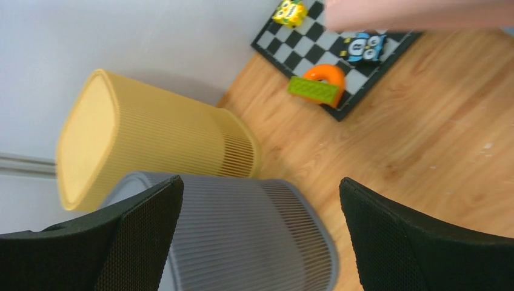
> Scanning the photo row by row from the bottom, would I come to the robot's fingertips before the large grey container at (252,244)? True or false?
False.
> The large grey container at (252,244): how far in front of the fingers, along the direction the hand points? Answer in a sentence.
Moving straight along its axis, the tool tip reaches the level of the large grey container at (252,244) after 32 millimetres.
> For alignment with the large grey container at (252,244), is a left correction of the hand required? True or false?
True
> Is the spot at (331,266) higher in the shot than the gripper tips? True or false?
False.
